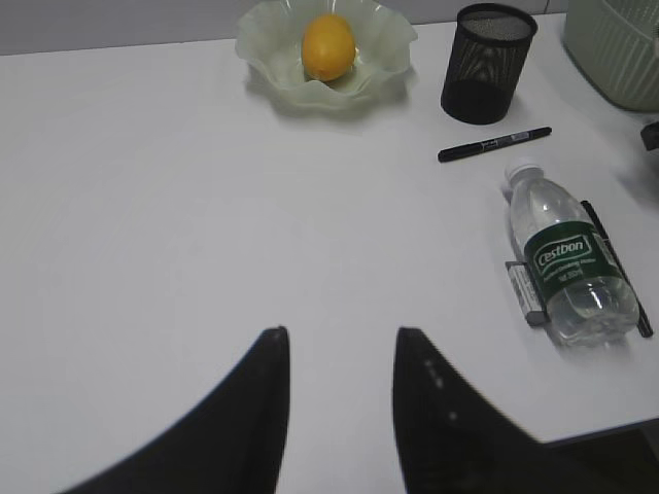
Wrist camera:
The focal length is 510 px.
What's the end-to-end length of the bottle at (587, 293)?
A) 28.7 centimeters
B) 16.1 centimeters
B
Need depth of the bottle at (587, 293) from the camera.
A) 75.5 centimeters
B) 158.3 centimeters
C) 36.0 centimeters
C
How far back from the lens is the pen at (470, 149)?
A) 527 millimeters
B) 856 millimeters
A
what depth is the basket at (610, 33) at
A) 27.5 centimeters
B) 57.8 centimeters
B
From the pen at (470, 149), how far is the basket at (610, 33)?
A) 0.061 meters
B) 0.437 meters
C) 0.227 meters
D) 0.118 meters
C
